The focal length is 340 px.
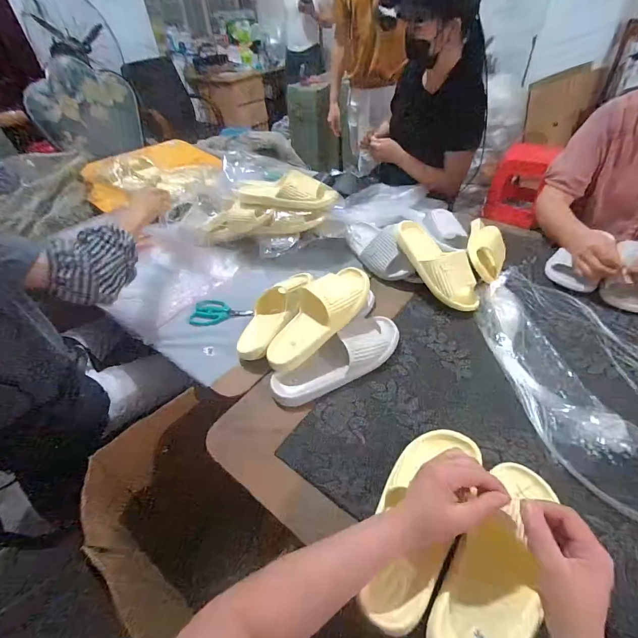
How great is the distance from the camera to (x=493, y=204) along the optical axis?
6.838 ft

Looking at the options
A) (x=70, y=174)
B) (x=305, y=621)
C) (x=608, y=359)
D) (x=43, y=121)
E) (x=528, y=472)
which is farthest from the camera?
(x=43, y=121)

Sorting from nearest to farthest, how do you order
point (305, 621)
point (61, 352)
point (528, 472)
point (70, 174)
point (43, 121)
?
point (305, 621)
point (528, 472)
point (61, 352)
point (70, 174)
point (43, 121)

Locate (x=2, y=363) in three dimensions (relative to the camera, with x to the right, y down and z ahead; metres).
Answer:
(-0.552, 0.078, 0.600)

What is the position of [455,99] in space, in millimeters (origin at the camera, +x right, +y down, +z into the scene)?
(432, -698, 1095)

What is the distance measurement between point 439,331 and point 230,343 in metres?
0.433

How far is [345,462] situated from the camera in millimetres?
523

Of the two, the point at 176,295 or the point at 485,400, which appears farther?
the point at 176,295

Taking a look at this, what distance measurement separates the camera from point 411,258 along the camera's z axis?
75.3 centimetres

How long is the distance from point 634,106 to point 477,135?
15.28 inches

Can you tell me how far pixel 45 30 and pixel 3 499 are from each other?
2556mm

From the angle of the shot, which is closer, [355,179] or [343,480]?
[343,480]

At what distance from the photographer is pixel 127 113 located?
158.4 cm

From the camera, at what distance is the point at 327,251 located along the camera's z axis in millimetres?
920

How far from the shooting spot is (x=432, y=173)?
1.135 meters

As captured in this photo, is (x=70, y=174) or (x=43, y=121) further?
(x=43, y=121)

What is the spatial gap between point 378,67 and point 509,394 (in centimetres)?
161.7

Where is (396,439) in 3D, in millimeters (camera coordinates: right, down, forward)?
(123, 190, 542)

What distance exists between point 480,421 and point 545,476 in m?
0.108

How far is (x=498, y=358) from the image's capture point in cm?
63.0

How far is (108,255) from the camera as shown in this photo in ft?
2.052

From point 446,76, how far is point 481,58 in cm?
11.5

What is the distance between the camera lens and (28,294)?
0.685 meters
